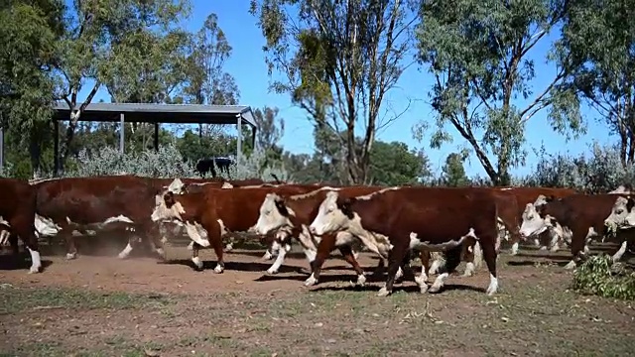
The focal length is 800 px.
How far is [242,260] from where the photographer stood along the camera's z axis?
1720 centimetres

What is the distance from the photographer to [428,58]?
28656 millimetres

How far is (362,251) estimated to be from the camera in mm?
19094

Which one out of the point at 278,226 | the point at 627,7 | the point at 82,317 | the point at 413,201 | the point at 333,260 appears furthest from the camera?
the point at 627,7

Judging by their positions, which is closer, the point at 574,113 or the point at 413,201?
the point at 413,201

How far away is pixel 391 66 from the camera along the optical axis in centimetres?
3022

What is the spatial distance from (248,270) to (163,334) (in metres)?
6.49

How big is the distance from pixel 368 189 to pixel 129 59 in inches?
584

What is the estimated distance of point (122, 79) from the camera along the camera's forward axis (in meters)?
27.1

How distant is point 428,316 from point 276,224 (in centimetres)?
492

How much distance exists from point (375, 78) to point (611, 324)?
21233 millimetres

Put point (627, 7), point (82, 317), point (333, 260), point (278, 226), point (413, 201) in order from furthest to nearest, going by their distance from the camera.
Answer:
point (627, 7)
point (333, 260)
point (278, 226)
point (413, 201)
point (82, 317)

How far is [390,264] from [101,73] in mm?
17755

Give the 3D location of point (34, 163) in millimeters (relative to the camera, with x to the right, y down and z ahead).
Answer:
(-12918, -701, 36312)

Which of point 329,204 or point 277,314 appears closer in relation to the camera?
point 277,314

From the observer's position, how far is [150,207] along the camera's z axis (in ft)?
53.8

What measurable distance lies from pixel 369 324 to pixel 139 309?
123 inches

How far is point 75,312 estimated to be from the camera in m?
10.2

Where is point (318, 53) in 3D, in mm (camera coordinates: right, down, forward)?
(57, -4832, 30656)

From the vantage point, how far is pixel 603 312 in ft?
35.4

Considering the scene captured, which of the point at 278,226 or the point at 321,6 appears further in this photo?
the point at 321,6

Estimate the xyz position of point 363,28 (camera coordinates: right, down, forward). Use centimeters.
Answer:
(175, -571, 3025)

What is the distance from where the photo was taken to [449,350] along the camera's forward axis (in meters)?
8.28
